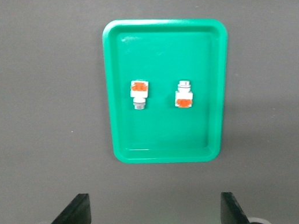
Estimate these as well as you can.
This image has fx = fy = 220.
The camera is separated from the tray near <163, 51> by 50.8 cm.
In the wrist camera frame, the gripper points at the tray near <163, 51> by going up.
